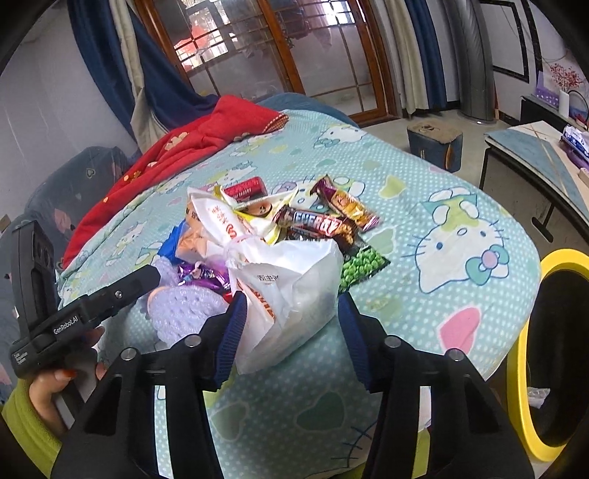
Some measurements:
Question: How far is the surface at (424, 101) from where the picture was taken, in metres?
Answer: 1.412

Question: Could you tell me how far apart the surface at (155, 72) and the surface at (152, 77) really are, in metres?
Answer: 0.063

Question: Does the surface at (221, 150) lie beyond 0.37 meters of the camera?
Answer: yes

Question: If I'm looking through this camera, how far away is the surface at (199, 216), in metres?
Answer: 0.173

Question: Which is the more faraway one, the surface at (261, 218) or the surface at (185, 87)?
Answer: surface at (185, 87)

